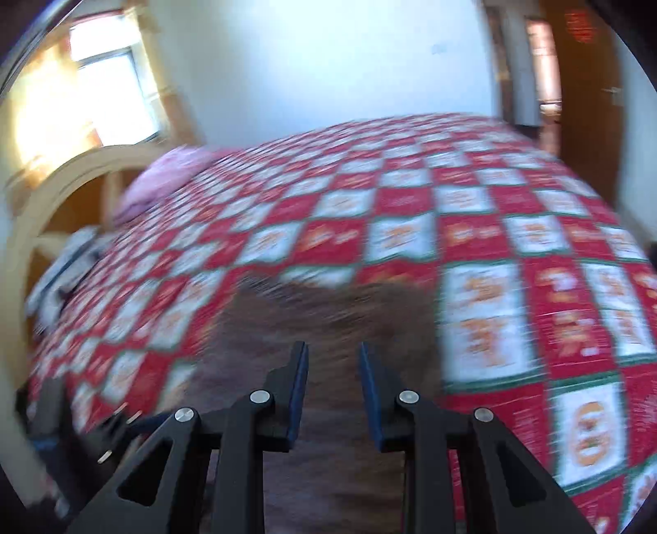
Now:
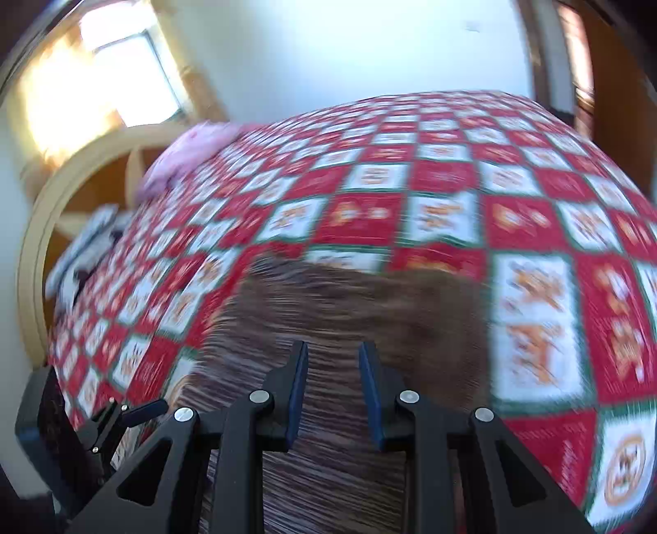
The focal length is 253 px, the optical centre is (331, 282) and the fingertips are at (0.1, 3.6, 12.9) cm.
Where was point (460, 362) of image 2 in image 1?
[418, 355]
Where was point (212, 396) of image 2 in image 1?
[210, 401]
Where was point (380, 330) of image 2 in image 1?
[351, 335]
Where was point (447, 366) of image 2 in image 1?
[408, 359]
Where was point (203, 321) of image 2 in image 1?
[193, 335]
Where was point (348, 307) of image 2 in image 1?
[322, 317]
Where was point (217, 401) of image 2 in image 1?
[216, 404]
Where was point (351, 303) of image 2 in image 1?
[325, 314]
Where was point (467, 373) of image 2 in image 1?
[425, 363]
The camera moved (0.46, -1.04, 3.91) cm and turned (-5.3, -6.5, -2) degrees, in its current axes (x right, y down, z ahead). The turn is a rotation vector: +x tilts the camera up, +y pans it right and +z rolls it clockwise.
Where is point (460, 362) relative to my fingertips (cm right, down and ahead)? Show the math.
In image 1: (418, 355)
Lens distortion: too large to triangulate
Depth: about 13.5 cm
Right of the camera: about 7.9 cm
Down from the camera: about 4.9 cm
Offset = (right, down, depth) - fingertips = (7.9, 4.9, 13.5) - (0.1, 3.6, 12.9) = (7.8, 1.3, 0.6) cm
Is that point where the fingertips would close? no
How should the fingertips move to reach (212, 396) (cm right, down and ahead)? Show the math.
In image 1: (210, 401)
Lens distortion: noticeable, but triangulation still works here
With the camera's turn undone = (210, 401) rotated by (5.3, 6.5, 2) degrees = (244, 366)
Parallax in x = 244 - 212 = 32 px
Pixels from centre = 244 - 331 = -87 px
Depth = (focal length * move right - pixels from centre * move ahead) / parallax = (253 * 0.46 - (-87) * 3.91) / 32 = (116.38 - (-340.17)) / 32 = 456.55 / 32 = 14.3 cm
Right of the camera: about -7.9 cm
Down from the camera: about 7.7 cm
Offset = (right, down, depth) - fingertips = (-7.9, 7.7, 14.3) - (0.1, 3.6, 12.9) = (-8.0, 4.1, 1.4) cm
Is that point where the fingertips would close? no
